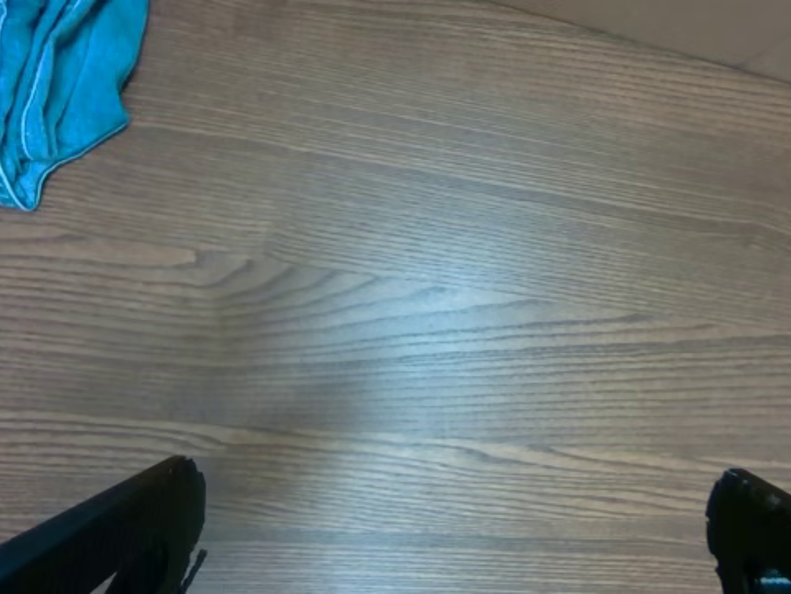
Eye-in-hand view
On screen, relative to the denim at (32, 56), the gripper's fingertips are lower.
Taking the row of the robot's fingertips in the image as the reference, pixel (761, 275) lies above it.
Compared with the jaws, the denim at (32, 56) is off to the left.
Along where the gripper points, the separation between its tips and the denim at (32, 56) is 11.9 inches.
